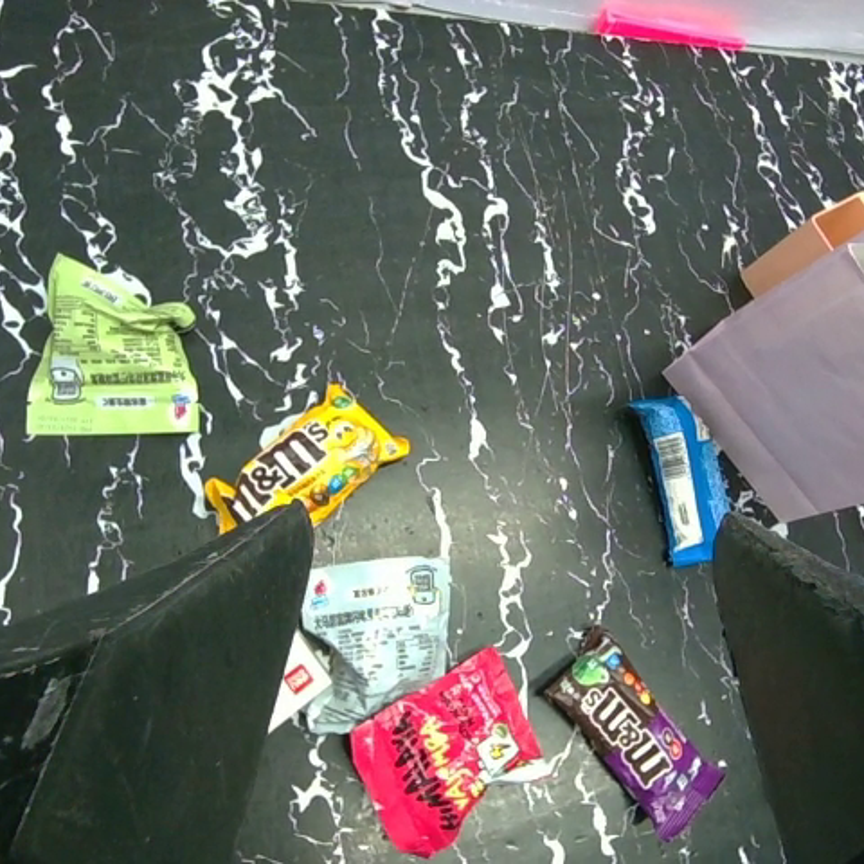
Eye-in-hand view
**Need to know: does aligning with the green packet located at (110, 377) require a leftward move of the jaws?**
yes

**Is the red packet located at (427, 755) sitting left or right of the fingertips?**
left

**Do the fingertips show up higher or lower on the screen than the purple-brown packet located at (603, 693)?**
higher

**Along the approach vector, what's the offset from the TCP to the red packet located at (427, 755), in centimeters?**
3.7 centimeters

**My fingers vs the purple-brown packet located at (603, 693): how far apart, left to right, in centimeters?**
right: 5.6 centimeters

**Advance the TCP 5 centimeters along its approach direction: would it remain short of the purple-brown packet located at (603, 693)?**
yes

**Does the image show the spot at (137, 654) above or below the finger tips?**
below

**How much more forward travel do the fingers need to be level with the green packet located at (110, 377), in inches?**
7.9 inches

